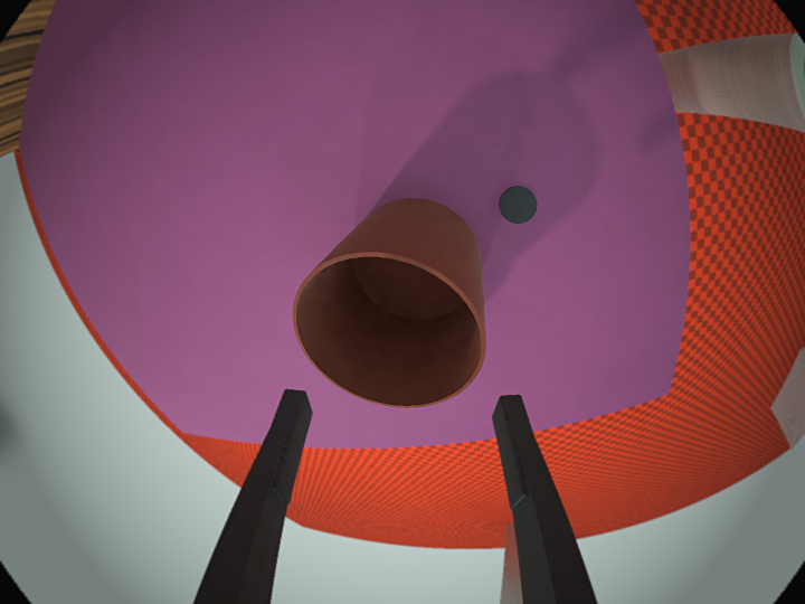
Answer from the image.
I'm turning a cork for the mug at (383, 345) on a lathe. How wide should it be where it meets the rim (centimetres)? 9 cm
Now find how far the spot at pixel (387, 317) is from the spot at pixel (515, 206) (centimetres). 12 cm
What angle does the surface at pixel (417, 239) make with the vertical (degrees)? 0 deg
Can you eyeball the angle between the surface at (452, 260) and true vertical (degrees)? 0 deg
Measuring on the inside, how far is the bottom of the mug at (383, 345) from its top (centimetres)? 8 cm
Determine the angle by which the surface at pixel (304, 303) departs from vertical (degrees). 0 deg
